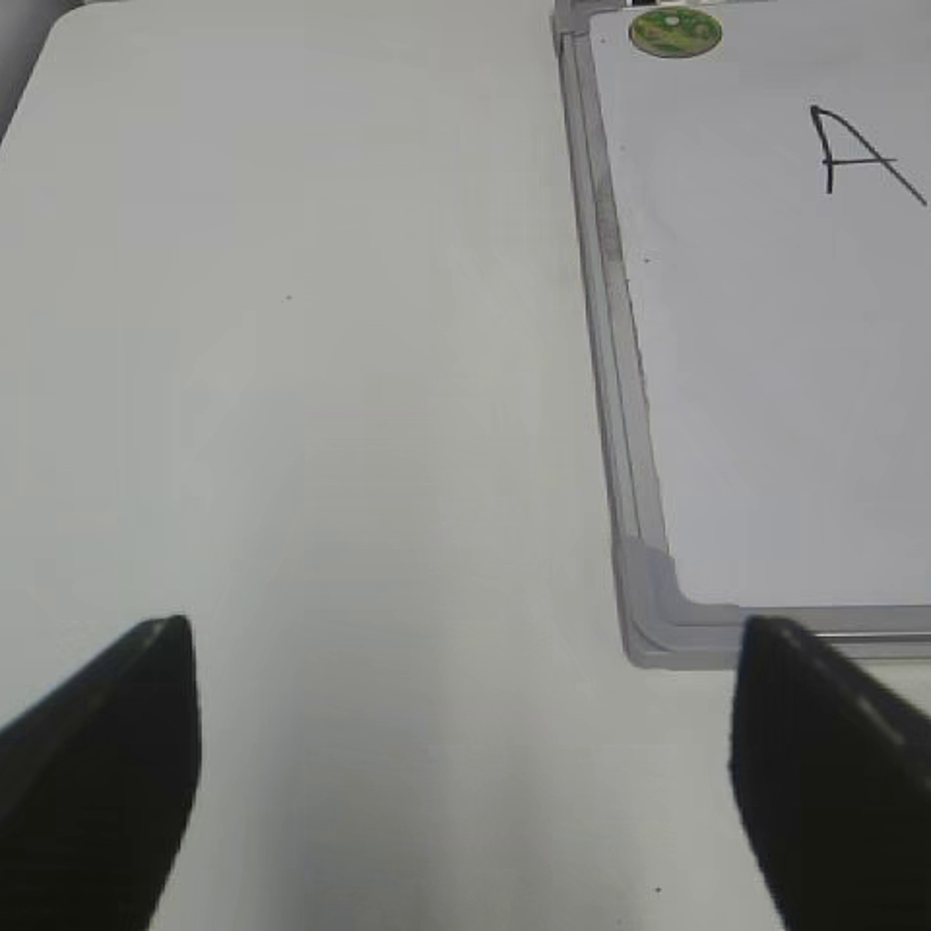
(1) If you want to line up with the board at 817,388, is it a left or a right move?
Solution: Right
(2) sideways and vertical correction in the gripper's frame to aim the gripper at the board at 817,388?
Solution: 6.6 in to the right; 2.3 in down
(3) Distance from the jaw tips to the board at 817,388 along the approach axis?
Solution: 12.0 in
